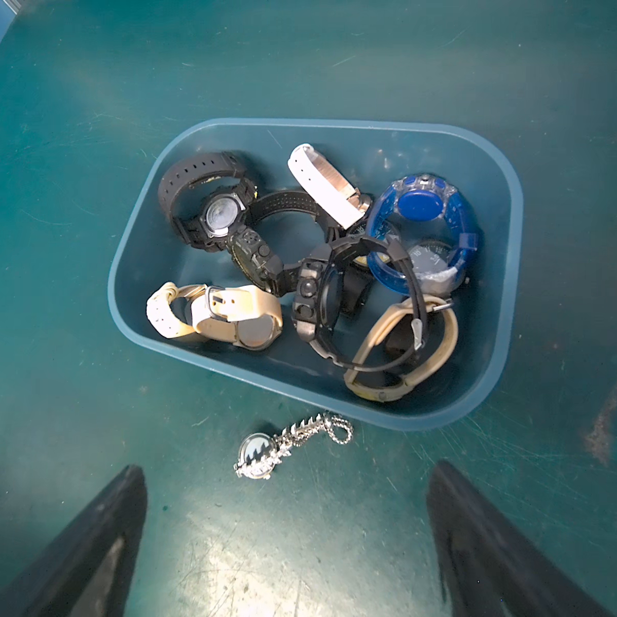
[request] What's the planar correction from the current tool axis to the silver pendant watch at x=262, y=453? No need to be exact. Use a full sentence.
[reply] The sideways and vertical offset from the gripper's axis to the silver pendant watch at x=262, y=453 is 1cm left and 10cm down.
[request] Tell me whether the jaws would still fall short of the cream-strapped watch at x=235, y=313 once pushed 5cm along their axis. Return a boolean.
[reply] true
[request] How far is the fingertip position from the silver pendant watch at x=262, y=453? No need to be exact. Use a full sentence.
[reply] Measured from the fingertips, the silver pendant watch at x=262, y=453 is 14cm away.
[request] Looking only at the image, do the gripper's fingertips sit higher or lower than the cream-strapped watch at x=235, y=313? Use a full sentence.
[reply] The gripper's fingertips are lower in the image.
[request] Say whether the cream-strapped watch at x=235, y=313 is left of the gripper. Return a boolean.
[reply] true
